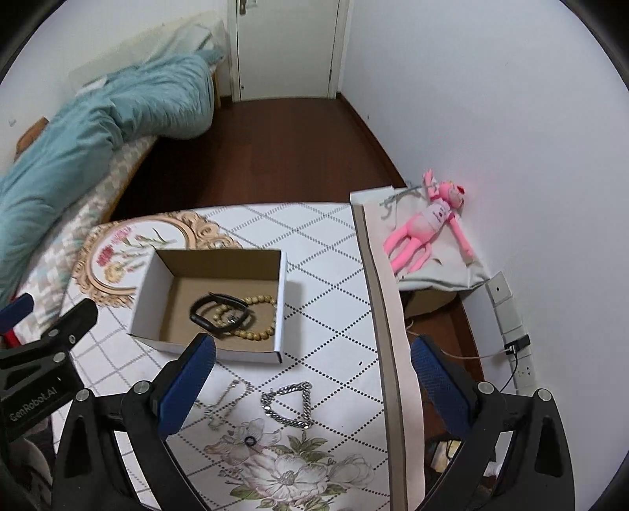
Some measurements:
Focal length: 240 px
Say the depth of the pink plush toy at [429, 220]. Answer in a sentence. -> From where the picture was taken, the pink plush toy at [429, 220] is about 68.4 cm away.
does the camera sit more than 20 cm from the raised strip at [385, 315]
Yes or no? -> yes
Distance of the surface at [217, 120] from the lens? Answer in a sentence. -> The surface at [217, 120] sits 149.0 cm from the camera.
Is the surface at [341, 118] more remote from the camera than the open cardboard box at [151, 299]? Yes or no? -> yes
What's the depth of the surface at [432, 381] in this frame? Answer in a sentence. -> The range from the camera to the surface at [432, 381] is 8.4 cm.
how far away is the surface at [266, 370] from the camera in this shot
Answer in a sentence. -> In camera coordinates, the surface at [266, 370] has a depth of 27.1 cm.
